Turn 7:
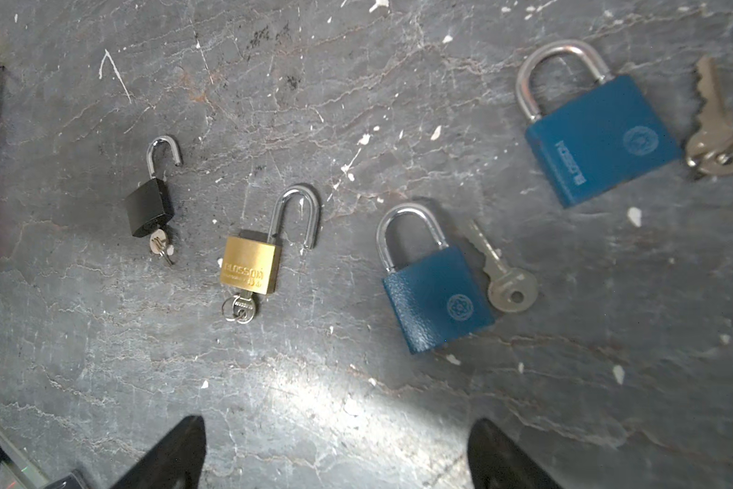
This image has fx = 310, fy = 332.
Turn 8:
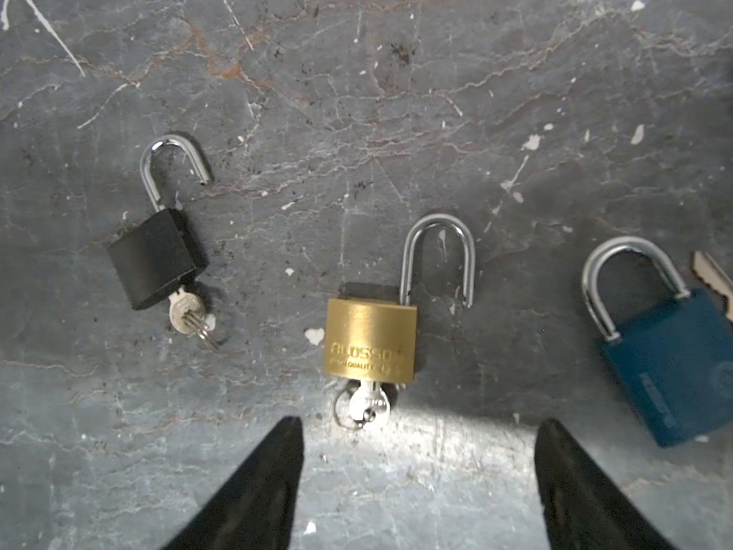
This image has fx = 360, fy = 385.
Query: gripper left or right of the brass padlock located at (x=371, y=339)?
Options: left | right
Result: right
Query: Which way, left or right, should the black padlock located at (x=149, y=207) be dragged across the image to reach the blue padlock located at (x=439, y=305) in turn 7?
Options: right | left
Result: right
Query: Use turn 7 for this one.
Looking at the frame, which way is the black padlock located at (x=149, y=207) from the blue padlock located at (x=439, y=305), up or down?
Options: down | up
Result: up
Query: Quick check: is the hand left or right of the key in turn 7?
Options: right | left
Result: left
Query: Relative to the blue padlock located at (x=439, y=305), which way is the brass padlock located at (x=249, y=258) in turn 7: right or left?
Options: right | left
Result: left
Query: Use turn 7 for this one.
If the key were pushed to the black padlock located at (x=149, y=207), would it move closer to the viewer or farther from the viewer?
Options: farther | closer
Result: farther
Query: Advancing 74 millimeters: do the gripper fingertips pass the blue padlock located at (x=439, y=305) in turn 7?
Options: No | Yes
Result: Yes
